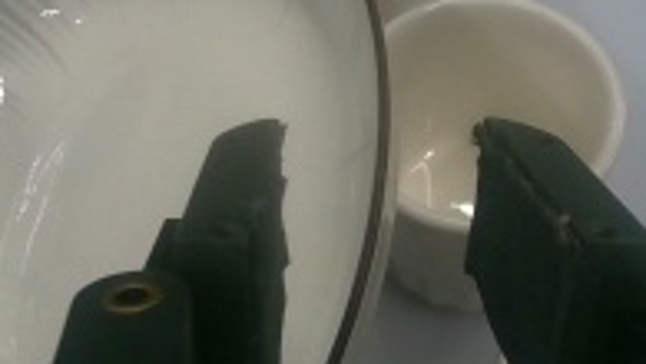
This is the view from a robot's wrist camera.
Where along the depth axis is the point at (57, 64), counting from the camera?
Roughly 20.6cm from the viewpoint.
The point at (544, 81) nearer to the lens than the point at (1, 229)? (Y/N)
Y
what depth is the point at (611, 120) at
It's about 15.6cm away.
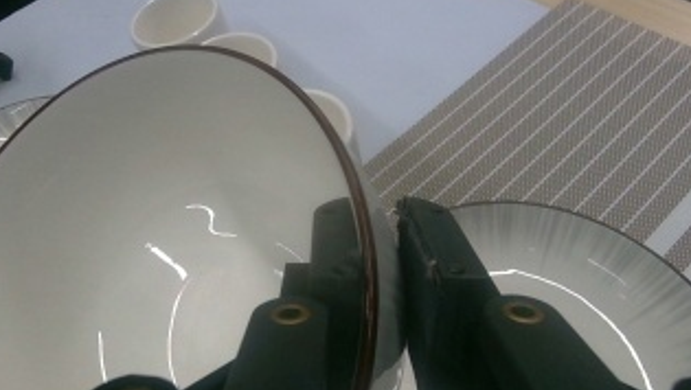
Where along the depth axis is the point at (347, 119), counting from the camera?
Roughly 24.6cm from the viewpoint.
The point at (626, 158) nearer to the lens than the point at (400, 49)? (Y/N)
Y
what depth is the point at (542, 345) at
It's about 6.1cm away.
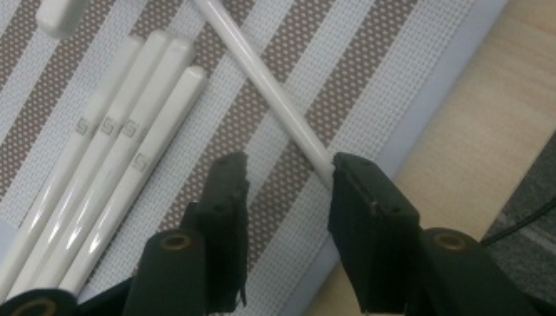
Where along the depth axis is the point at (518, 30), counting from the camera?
Roughly 13.2cm from the viewpoint.
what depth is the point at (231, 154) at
It's about 11.7cm away.
